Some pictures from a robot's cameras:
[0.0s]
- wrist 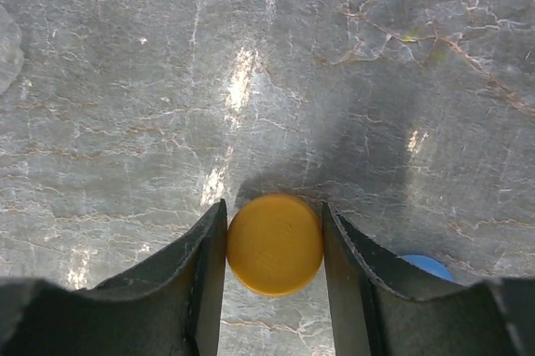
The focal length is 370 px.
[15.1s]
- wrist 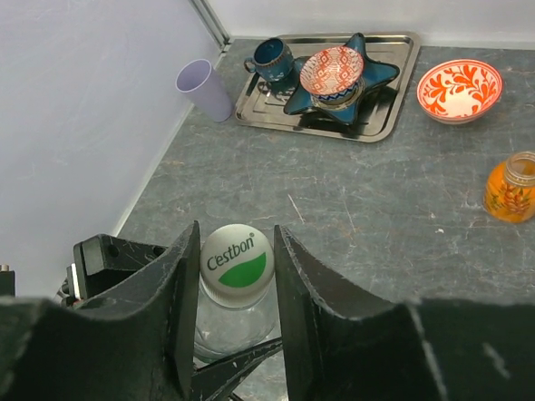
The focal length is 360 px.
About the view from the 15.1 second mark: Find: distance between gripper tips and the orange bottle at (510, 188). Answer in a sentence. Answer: The orange bottle at (510, 188) sits 42.9 cm from the gripper's fingertips.
